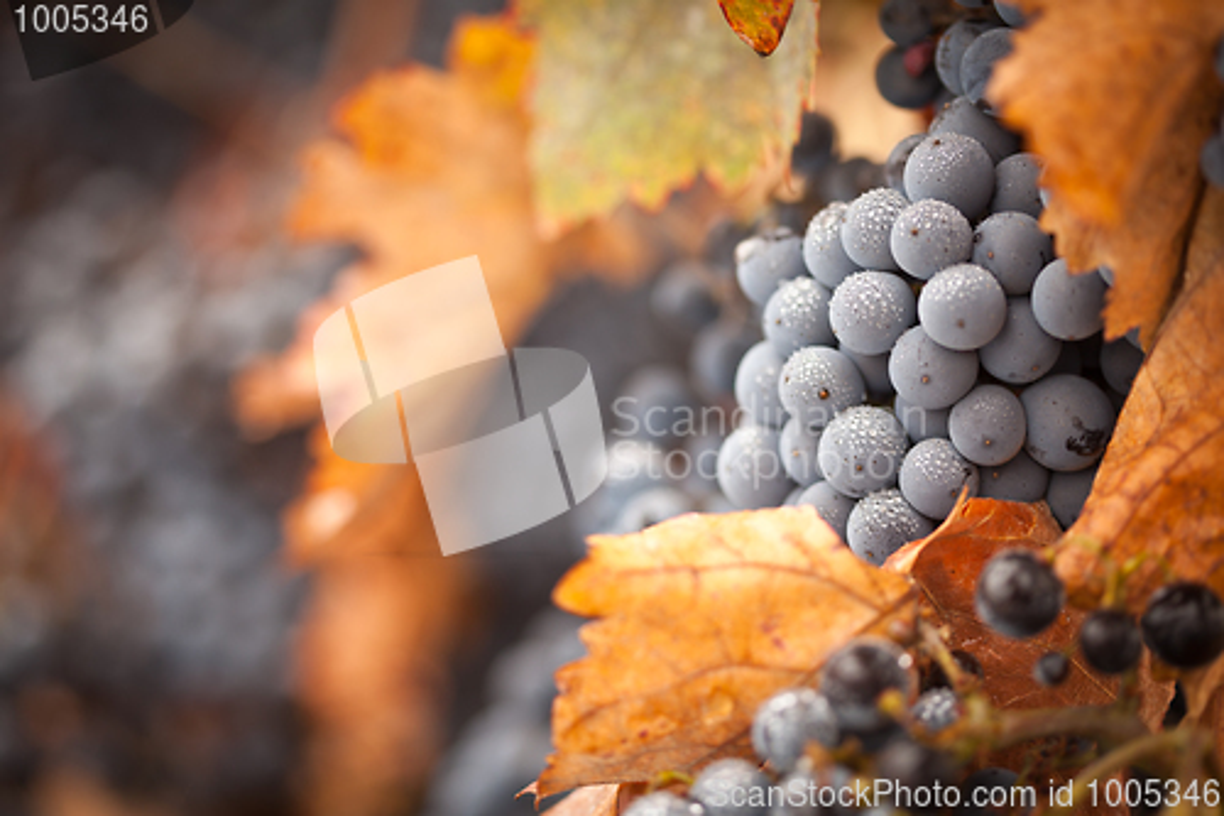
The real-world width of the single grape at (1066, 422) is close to 14 millimeters.
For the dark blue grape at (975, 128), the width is 12 millimeters.
